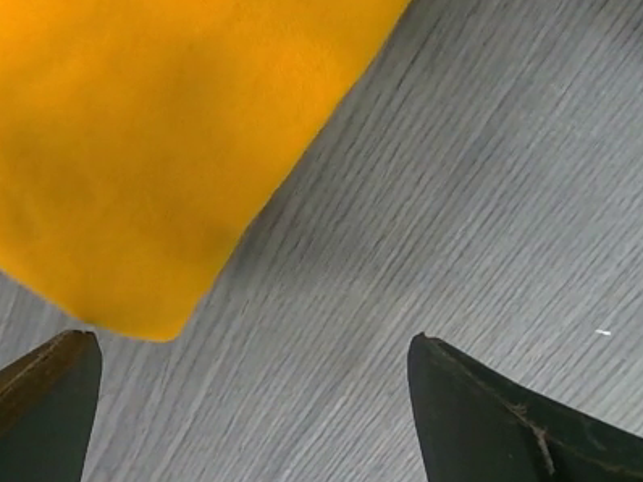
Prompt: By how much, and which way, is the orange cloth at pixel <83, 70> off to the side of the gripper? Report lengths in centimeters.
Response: Left: 3.5 centimeters.

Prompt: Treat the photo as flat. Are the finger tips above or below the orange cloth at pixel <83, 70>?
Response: Below.

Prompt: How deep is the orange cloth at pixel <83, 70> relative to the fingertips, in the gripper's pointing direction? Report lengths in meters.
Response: 0.036 meters.

